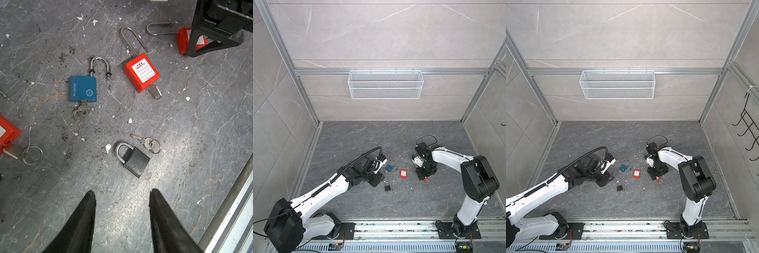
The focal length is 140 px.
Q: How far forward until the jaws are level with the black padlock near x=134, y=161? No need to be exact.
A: roughly 10 centimeters
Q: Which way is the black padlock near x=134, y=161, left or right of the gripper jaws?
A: right
